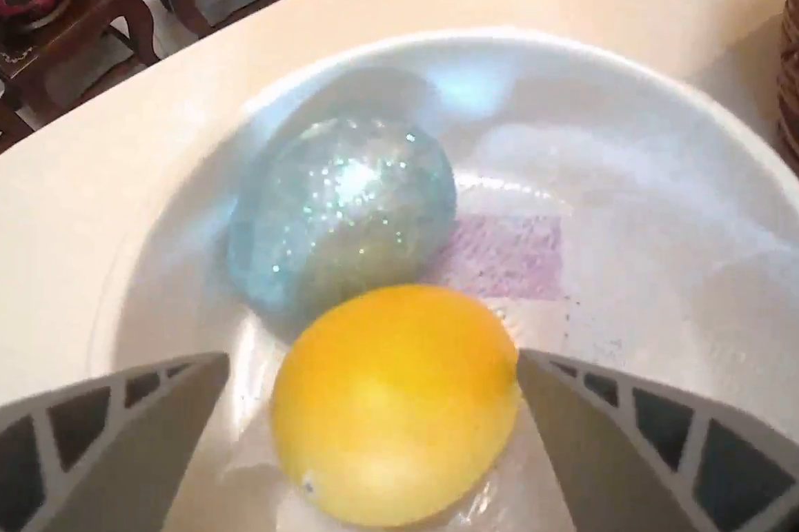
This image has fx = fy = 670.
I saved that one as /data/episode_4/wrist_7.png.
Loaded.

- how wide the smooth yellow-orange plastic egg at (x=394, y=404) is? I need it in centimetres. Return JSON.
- {"result_cm": 4.5}
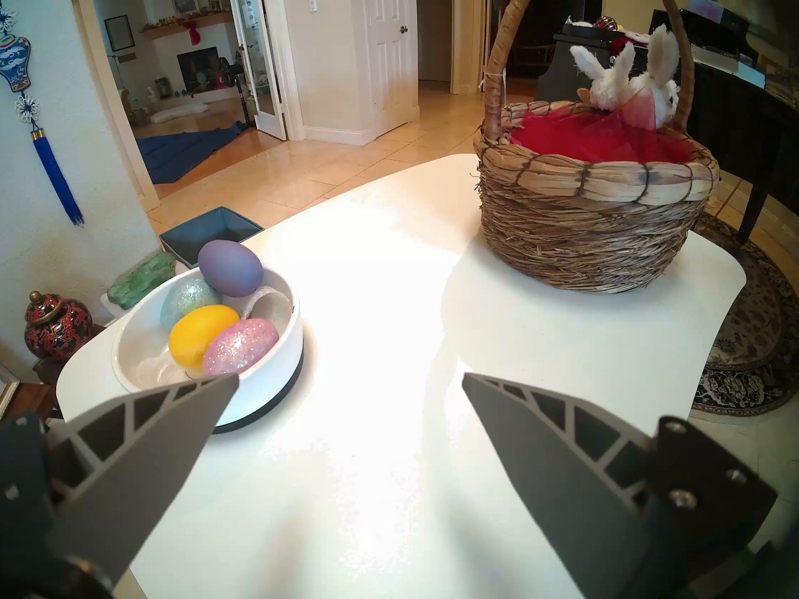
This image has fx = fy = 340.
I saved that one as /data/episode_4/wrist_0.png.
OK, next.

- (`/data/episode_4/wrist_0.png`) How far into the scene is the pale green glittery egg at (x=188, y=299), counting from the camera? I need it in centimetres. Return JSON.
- {"result_cm": 25.9}
